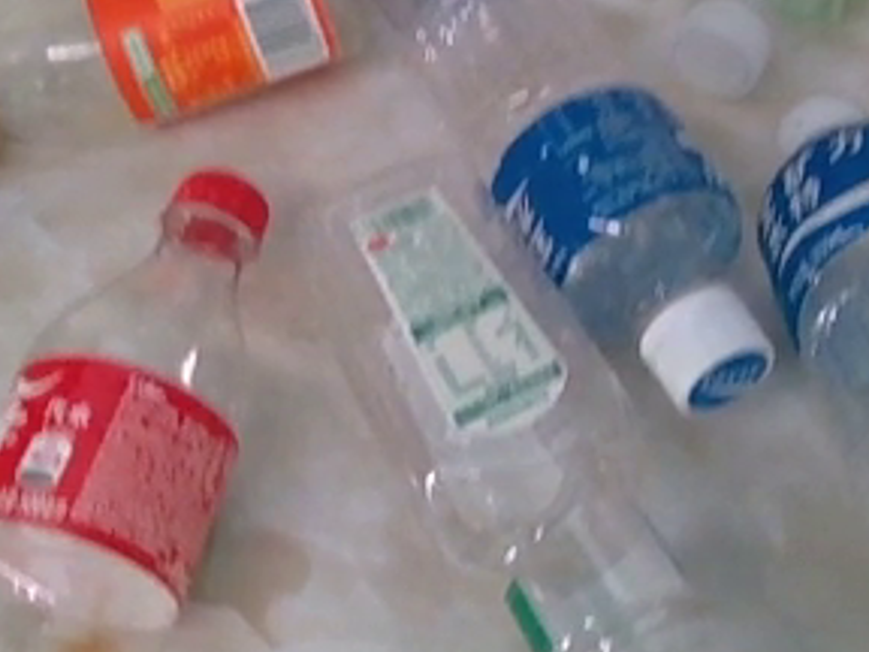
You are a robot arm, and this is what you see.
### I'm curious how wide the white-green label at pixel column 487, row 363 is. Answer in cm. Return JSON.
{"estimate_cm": 3.0}

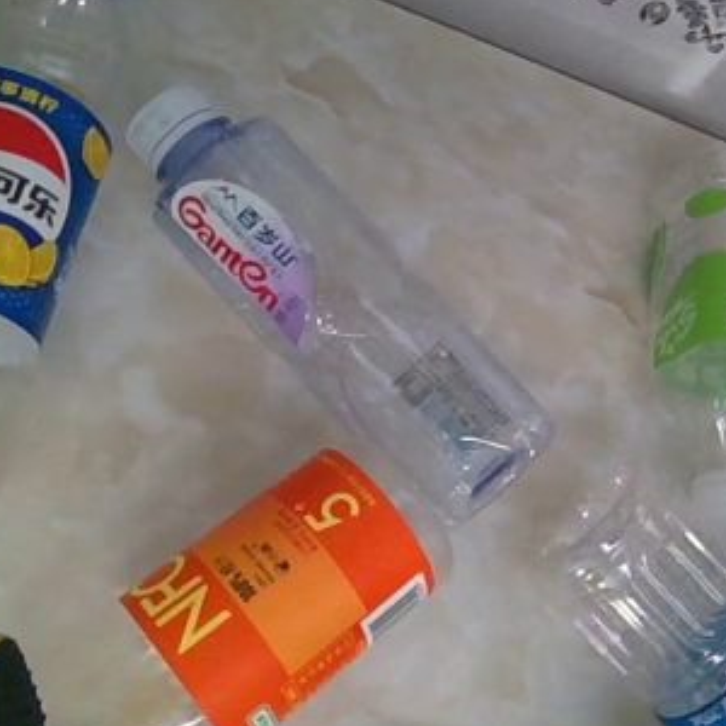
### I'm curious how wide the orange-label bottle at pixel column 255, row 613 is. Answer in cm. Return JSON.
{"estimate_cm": 7.4}

